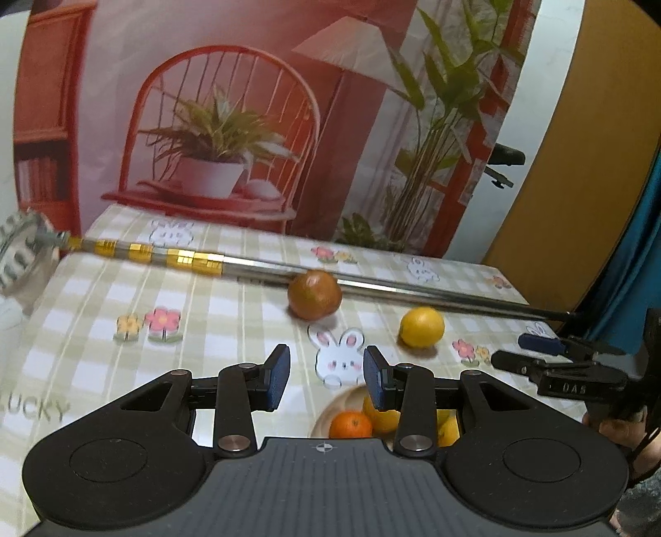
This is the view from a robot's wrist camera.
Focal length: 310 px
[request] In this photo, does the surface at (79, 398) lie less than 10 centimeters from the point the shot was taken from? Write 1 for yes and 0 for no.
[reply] 0
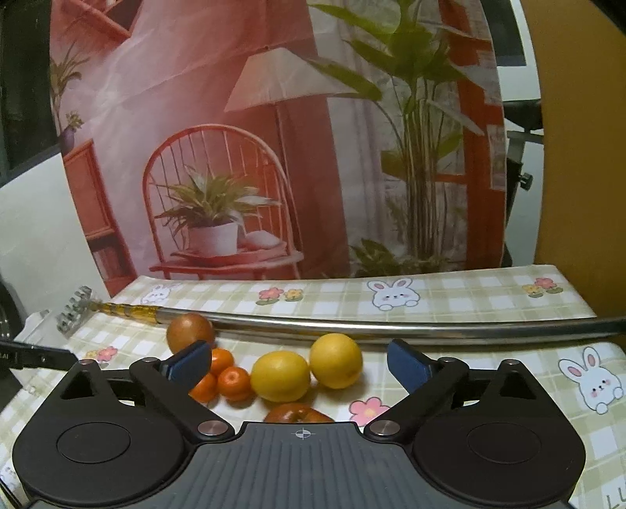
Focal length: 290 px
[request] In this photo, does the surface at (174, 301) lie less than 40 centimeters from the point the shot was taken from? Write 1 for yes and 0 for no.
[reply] 0
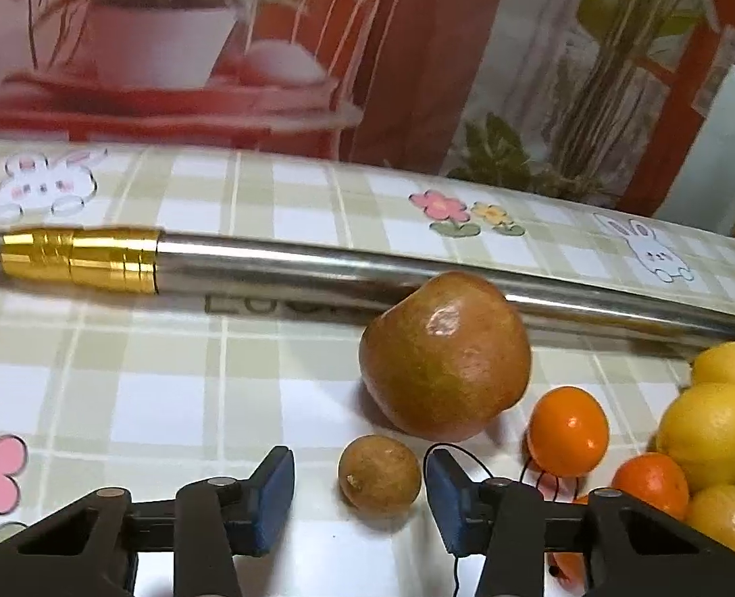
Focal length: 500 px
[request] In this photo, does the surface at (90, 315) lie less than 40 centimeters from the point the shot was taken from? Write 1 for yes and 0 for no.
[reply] 1
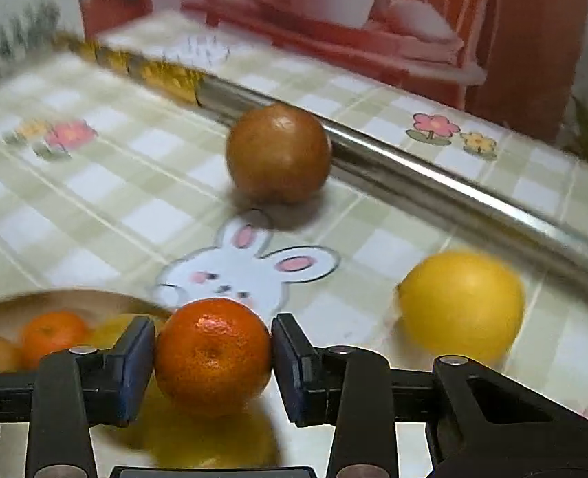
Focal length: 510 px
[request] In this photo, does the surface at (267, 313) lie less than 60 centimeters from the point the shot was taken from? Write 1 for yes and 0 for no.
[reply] 1
